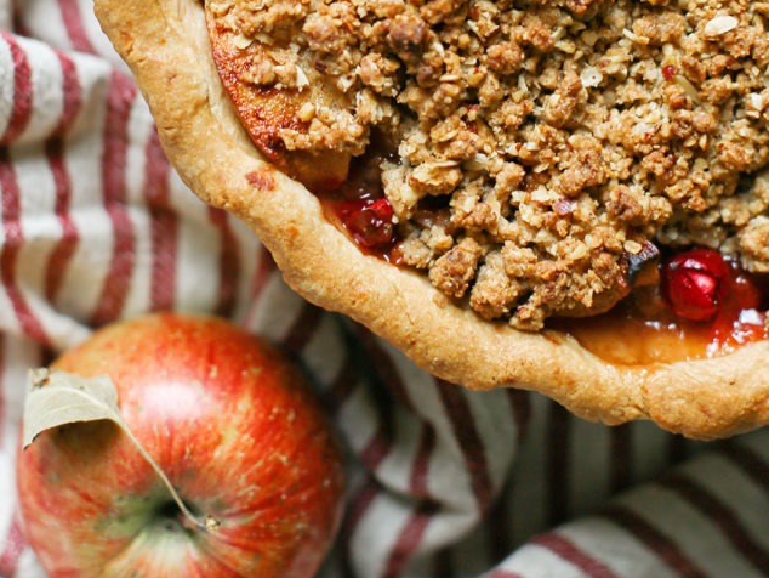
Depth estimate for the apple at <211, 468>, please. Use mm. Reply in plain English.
The depth is 431 mm.
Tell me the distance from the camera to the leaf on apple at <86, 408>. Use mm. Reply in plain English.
420 mm from the camera.
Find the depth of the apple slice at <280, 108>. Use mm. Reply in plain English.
Depth: 376 mm.
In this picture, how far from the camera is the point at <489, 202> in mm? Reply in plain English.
About 378 mm.
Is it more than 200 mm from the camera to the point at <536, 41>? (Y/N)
Y
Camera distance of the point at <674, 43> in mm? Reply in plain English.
Estimated at 377 mm.
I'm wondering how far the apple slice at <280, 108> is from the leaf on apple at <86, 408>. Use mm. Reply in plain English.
The distance is about 94 mm.
